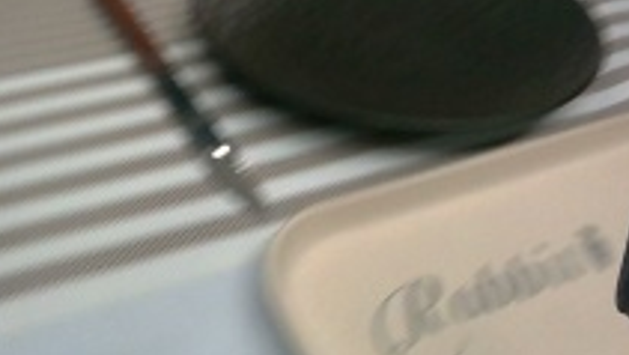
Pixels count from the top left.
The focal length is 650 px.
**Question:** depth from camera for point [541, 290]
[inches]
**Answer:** 9.3 inches

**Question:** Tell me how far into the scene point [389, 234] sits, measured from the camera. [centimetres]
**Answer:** 24.8 centimetres

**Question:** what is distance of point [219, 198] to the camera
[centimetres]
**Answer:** 25.6 centimetres

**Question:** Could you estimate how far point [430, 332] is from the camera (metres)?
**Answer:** 0.218 metres

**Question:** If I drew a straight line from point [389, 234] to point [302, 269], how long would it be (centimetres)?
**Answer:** 3.8 centimetres

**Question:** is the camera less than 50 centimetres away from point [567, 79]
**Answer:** Yes

